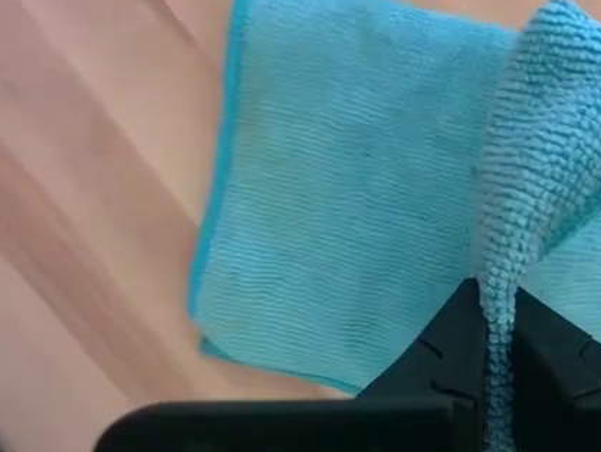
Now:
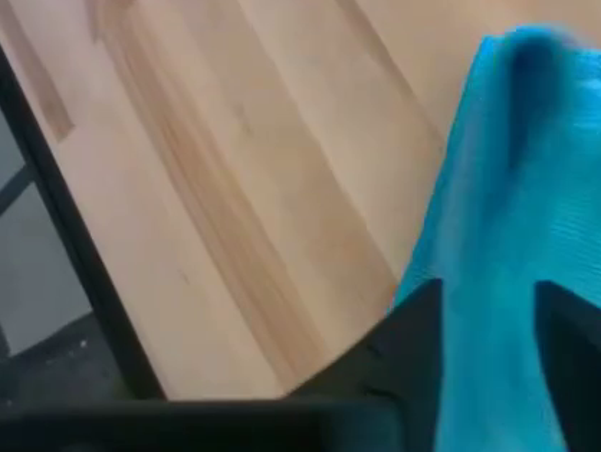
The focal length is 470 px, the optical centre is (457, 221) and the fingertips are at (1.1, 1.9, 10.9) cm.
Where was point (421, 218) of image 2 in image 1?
[212, 154]
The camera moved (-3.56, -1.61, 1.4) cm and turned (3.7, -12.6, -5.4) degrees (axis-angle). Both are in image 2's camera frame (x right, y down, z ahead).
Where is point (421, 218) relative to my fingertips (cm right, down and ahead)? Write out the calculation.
In image 1: (212, 154)
Lens distortion: small
With the camera's turn undone = (212, 154) rotated by (-3.7, 12.6, 5.4) degrees = (338, 173)
Shift in x = 338 - 421 = -83 px
Pixels from centre = 338 - 457 = -119 px
Depth = (focal length × move right - pixels from centre × move ahead) / shift = (470 × (-3.56) - (-119) × 1.4) / (-83) = (-1673.2 - (-166.6)) / (-83) = -1506.6 / (-83) = 18.2 cm
Right of the camera = (x - centre x) × depth / focal length = (421 - 457) × 18.2 / 470 = -1.4 cm
Down from the camera = (y - centre y) × depth / focal length = (218 - 221) × 18.2 / 470 = -0.1 cm
Offset = (right, down, depth) - fingertips = (-1.4, -0.1, 18.2) - (1.1, 1.9, 10.9) = (-2.5, -2.0, 7.3) cm
Would closing now pinch that exact spot? no
